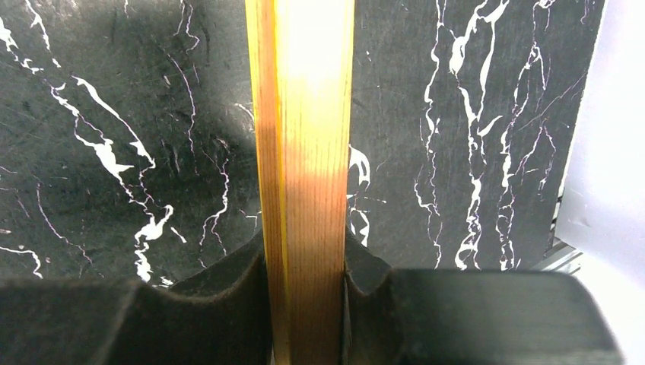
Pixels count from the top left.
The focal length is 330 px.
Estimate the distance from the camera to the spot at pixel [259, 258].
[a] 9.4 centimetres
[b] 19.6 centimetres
[a]
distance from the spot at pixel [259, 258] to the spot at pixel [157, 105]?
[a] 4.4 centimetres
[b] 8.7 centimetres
[b]
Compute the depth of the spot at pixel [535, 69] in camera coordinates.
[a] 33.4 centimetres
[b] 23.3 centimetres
[b]
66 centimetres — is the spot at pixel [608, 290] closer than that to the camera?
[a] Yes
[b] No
[a]
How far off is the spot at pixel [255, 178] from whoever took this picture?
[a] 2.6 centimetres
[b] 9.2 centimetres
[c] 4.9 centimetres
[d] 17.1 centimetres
[d]
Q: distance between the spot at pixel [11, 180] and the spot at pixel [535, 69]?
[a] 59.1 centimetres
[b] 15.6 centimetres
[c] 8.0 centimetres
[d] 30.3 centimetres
[d]
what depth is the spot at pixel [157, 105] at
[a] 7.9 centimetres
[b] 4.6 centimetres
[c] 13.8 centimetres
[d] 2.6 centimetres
[c]
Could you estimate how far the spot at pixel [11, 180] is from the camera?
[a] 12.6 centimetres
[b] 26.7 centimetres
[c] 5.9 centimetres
[a]
